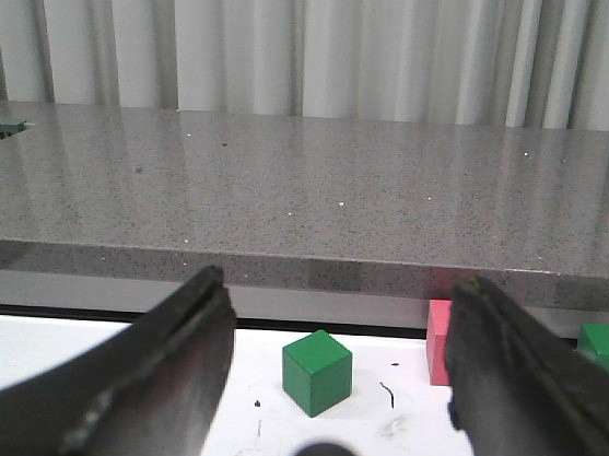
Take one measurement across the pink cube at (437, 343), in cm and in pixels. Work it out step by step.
True span ~ 8.2 cm
Edge pixels: (437, 384), (439, 300)
Span in the image = sqrt((439 - 437)**2 + (384 - 300)**2) = 84 px
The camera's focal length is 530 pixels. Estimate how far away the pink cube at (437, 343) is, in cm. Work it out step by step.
Distance from the camera = focal length * true span / span in the image = 530 * 8.2 / 84 = 51.7 cm
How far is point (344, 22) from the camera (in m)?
1.115
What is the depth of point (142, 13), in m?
1.136
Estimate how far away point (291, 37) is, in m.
1.164
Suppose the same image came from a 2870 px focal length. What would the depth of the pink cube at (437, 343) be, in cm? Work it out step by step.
Distance from the camera = focal length * true span / span in the image = 2870 * 8.2 / 84 = 280.2 cm
